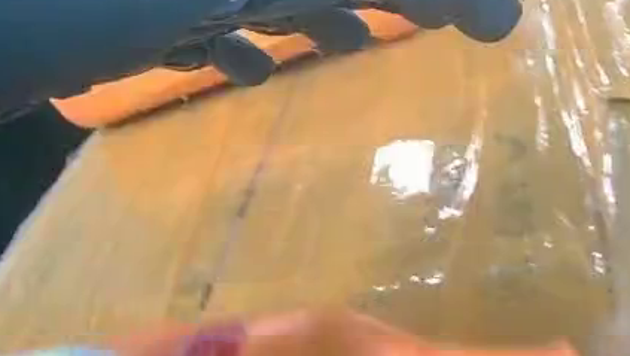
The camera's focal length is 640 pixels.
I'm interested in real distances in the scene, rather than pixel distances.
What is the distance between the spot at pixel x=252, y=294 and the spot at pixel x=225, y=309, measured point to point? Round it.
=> about 1 centimeter
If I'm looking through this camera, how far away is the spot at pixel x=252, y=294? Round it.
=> about 25 centimeters
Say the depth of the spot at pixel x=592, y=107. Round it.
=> about 26 centimeters
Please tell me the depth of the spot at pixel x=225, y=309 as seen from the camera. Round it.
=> about 25 centimeters
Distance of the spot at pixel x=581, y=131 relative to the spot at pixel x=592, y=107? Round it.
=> about 2 centimeters
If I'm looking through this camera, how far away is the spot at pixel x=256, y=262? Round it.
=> about 27 centimeters
